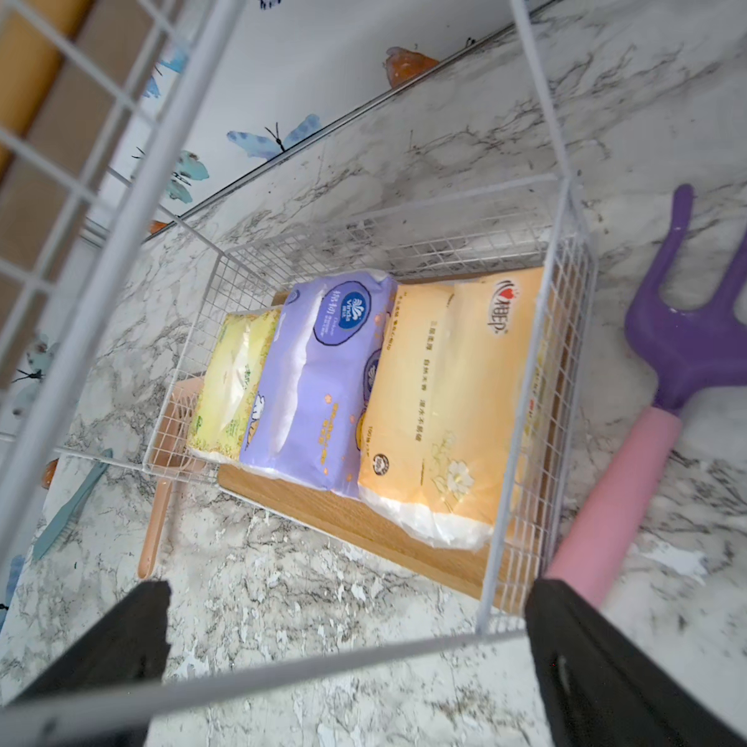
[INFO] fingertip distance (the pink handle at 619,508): 17cm
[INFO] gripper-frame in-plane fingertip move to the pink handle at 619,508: right 13cm, then down 5cm
